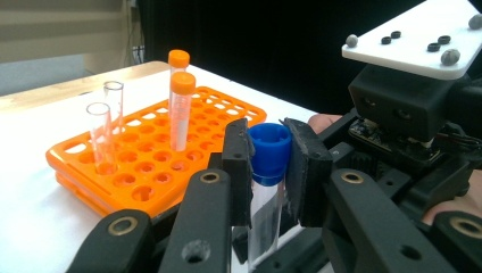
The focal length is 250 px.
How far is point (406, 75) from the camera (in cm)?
11.7
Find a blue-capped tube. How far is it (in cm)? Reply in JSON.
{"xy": [269, 134], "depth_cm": 10.6}
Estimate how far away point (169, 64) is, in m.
0.256
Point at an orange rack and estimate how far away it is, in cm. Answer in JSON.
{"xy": [144, 187], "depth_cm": 20.7}
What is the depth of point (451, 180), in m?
0.116
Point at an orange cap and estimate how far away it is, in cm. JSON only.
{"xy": [183, 80], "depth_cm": 20.3}
